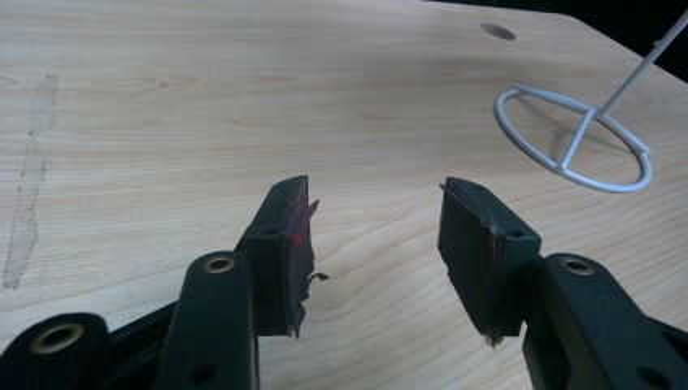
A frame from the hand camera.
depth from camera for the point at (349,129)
roughly 24.6 cm

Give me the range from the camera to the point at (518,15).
roughly 54.2 cm

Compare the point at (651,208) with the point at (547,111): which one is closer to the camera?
the point at (651,208)

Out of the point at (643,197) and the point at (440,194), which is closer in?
the point at (440,194)

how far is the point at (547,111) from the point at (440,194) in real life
roughly 19.2 cm

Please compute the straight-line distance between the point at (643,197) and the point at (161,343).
roughly 33.6 cm

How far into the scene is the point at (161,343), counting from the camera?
roughly 6.5 cm

